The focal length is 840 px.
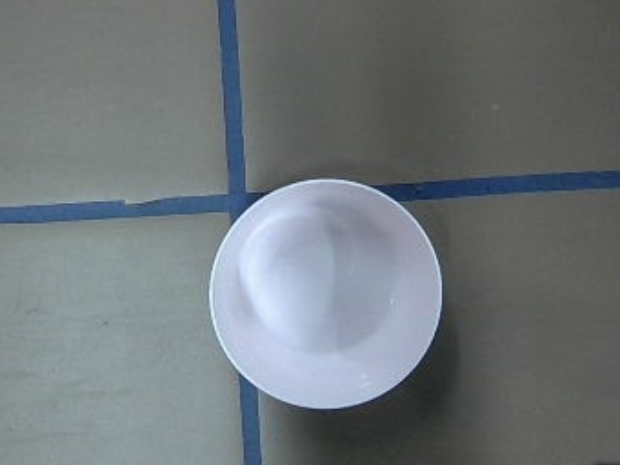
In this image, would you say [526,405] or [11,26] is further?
[526,405]

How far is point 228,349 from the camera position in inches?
17.73

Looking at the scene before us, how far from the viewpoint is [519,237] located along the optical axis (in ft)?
1.589

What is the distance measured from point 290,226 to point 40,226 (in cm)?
14.1

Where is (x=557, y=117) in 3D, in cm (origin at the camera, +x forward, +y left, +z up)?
(47.7, -13.8, 6.5)

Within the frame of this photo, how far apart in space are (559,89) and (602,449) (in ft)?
0.683

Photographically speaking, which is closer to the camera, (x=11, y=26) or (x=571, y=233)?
(x=11, y=26)

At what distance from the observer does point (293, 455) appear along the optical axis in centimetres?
49.4

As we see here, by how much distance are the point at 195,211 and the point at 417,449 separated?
0.614 ft

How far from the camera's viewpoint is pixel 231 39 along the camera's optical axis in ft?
1.518

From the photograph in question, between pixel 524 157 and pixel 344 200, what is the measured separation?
106mm

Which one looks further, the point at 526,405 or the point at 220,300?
the point at 526,405

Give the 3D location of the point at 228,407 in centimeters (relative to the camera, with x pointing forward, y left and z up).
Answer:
(48.9, 4.7, -10.1)

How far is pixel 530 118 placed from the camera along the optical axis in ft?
1.562

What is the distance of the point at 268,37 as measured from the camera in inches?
18.25

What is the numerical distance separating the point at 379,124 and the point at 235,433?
0.640 ft

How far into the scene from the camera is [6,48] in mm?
457

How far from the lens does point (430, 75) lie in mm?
470

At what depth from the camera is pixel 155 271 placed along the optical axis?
0.477 metres

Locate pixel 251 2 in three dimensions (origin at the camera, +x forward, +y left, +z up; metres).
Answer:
(0.461, 0.032, 0.128)

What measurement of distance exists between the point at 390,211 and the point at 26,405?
0.236 metres
